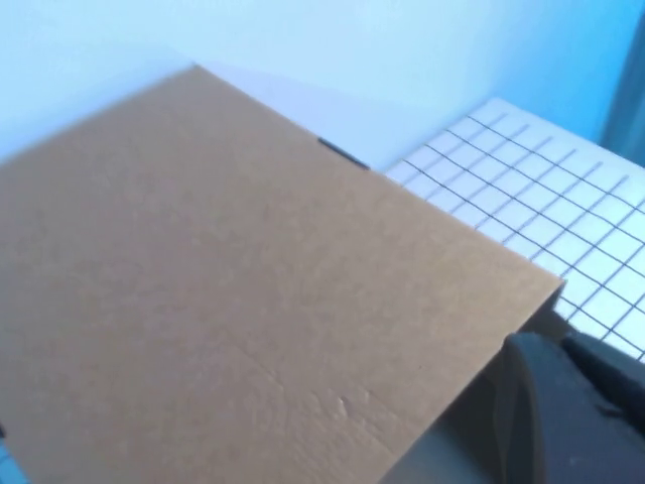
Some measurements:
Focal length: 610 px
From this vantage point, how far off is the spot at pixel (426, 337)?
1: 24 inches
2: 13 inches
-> 2
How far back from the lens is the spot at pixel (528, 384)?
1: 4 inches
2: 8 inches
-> 1
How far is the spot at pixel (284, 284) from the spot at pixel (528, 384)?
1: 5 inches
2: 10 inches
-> 2
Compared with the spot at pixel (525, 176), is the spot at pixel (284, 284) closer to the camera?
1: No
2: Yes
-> 2
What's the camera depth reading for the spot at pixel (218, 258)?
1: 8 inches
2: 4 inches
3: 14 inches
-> 3
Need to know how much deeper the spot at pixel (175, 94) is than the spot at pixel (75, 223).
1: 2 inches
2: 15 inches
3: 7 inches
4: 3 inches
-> 4
